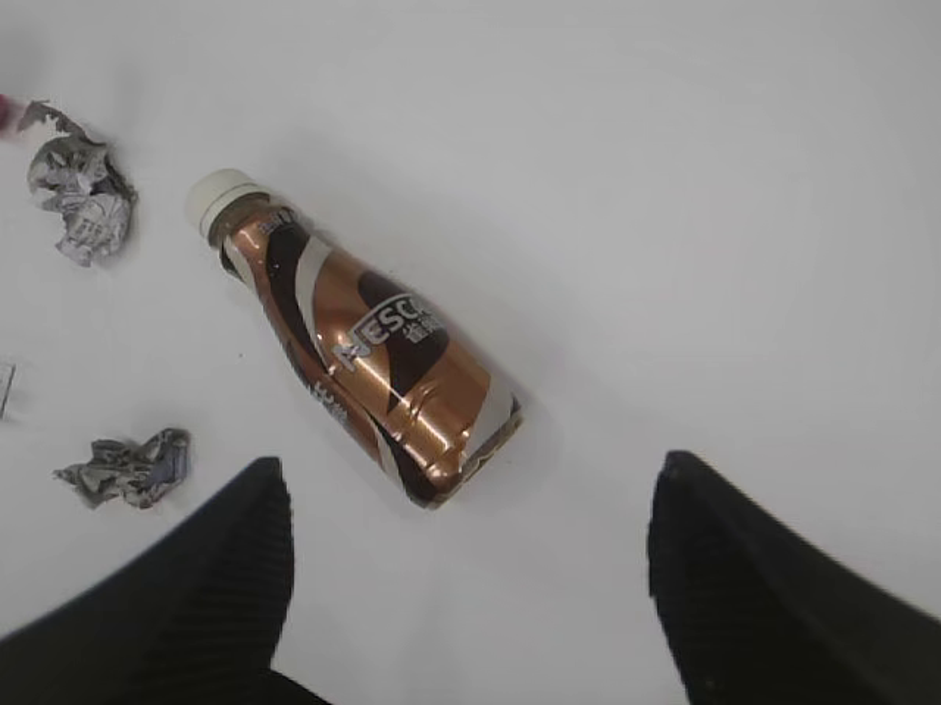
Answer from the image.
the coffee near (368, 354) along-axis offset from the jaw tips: 14 centimetres
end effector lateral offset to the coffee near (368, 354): left by 3 centimetres
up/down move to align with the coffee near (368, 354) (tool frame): down by 5 centimetres
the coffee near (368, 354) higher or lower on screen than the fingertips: higher
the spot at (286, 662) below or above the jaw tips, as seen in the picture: below
